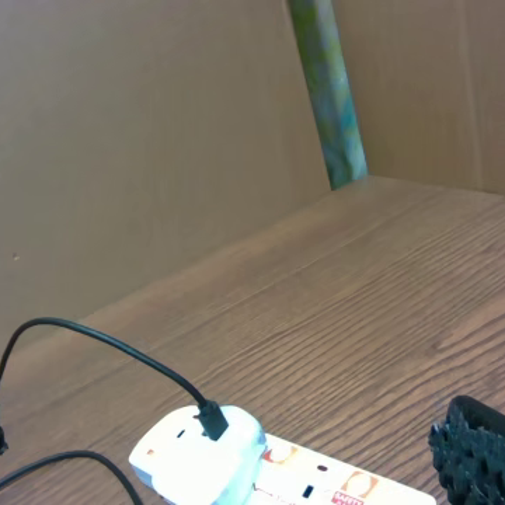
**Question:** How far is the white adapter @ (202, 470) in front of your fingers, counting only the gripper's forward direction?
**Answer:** Approx. 11.3 cm.

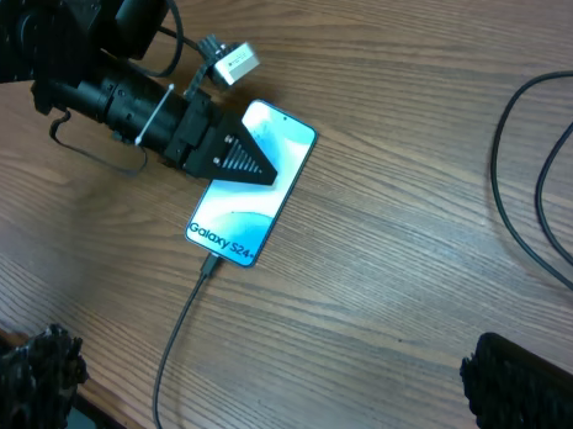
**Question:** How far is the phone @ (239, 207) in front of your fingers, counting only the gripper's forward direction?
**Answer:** Approx. 30.2 cm.

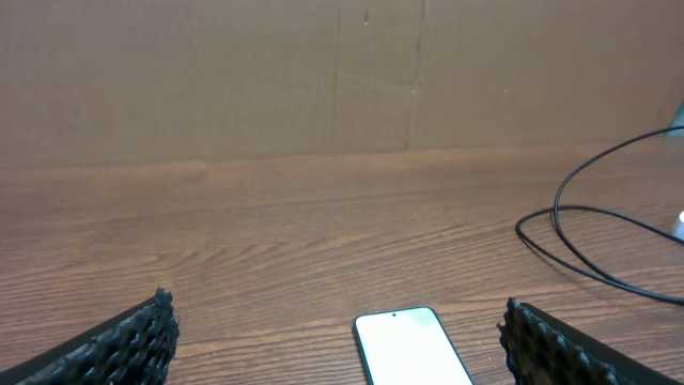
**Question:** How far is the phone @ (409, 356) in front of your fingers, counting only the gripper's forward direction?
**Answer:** Approx. 11.6 cm.

